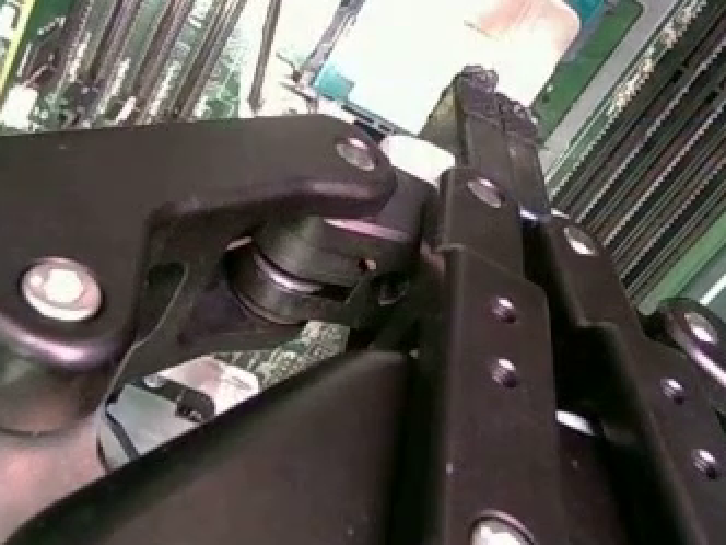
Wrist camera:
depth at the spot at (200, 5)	0.189 m.
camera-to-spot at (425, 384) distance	0.081 m.
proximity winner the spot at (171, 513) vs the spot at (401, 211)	The spot at (171, 513).
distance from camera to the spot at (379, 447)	0.078 m.
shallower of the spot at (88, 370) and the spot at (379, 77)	The spot at (88, 370).
